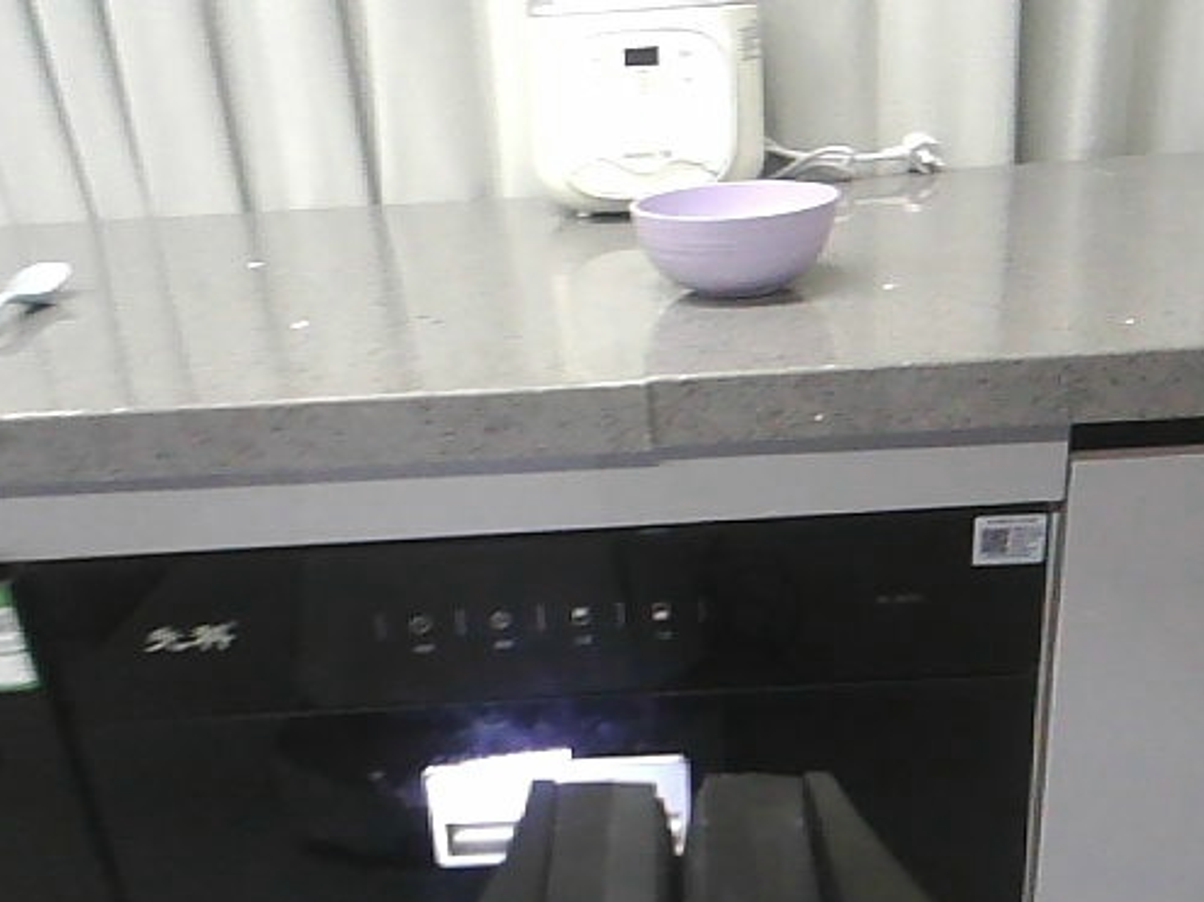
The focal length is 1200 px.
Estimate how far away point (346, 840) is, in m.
0.78
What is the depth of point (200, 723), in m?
0.74
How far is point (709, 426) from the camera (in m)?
0.65
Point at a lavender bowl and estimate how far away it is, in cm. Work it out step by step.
Location: (730, 241)
Edge pixels: (643, 247), (827, 233)
Span in the image = √((827 − 643)² + (247 − 233)²) = 185 px
True span ≈ 11.6 cm
Distance from the camera = focal length × true span ÷ span in the image = 1200 × 11.6 ÷ 185 = 75.2 cm
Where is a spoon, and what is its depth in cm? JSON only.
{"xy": [37, 280], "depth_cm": 89.1}
